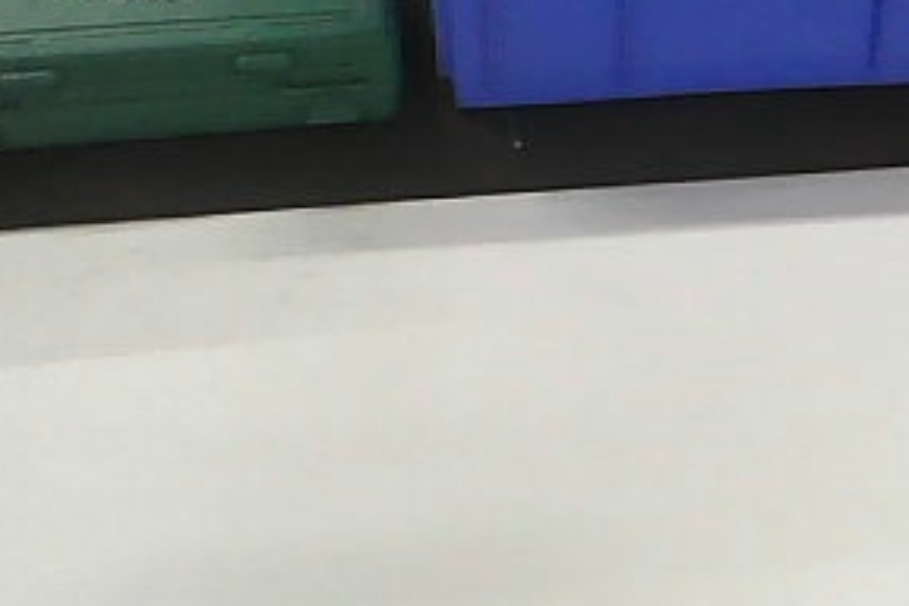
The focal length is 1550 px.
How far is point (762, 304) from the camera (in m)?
1.001
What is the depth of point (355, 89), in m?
1.110
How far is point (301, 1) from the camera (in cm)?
115.8
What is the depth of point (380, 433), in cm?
88.8
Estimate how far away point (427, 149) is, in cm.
113.0
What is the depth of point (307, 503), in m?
0.837
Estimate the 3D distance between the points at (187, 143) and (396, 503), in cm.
38.1
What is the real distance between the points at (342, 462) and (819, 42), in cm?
48.1
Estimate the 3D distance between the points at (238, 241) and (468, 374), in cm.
22.9
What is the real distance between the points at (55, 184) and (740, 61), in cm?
50.1
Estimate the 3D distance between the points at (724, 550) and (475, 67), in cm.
44.7
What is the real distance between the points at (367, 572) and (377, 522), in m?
0.036
